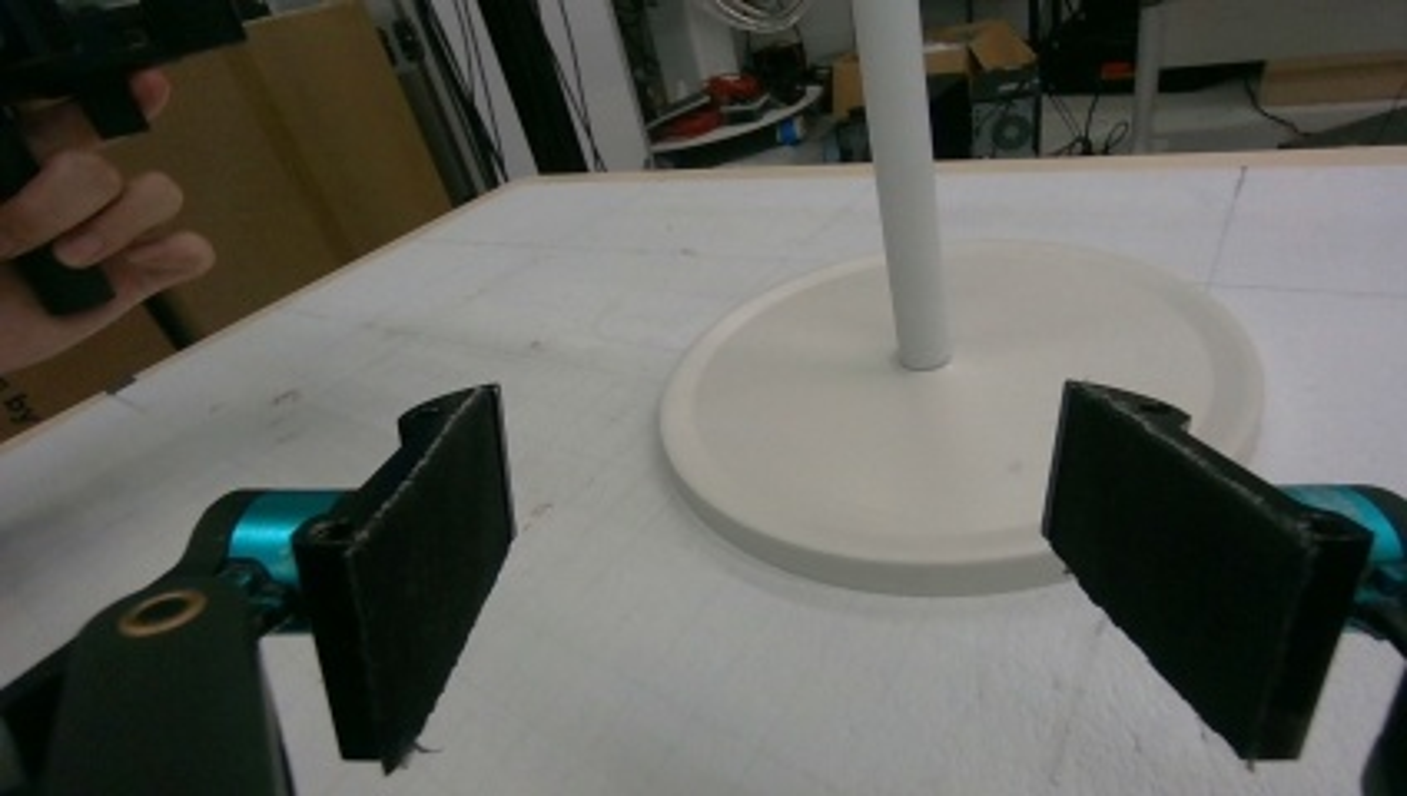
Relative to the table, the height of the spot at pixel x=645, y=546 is 0.0 inches.
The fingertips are 3.8 inches off the table.
